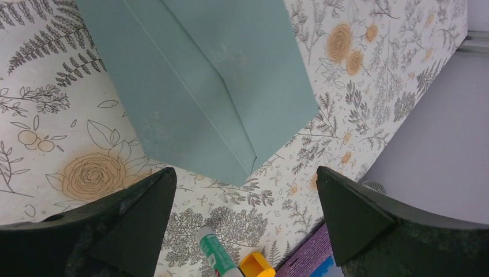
So is the sheet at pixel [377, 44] left of the fingers, or right of them? Tell me briefly. right
Looking at this photo, what's the depth of the sheet? Tell me briefly. About 30.5 cm from the camera.
the teal envelope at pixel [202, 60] less than 5 cm from the end effector fingertips no
